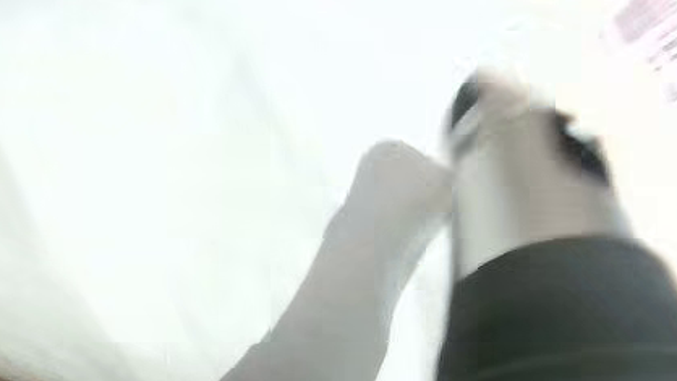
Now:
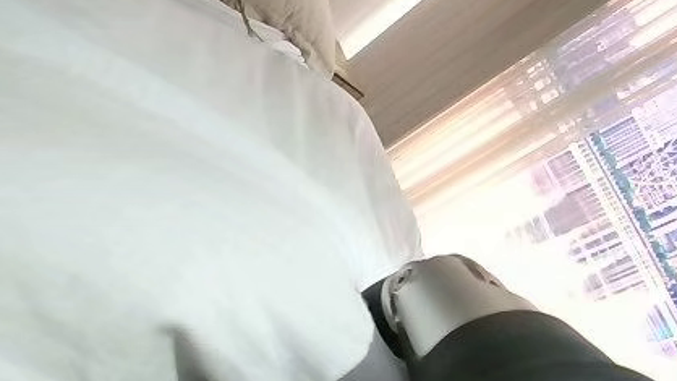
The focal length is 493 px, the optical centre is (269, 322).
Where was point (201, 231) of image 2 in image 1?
out of view
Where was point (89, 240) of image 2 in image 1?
out of view
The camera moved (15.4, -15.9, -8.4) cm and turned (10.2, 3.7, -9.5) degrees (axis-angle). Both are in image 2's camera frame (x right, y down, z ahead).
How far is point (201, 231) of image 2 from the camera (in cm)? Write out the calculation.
Match in image 1: out of view, so can't triangulate
Estimated depth ≈ 9.3 cm
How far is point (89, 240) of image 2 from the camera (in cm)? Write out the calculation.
Match in image 1: out of view, so can't triangulate
Estimated depth ≈ 8.8 cm
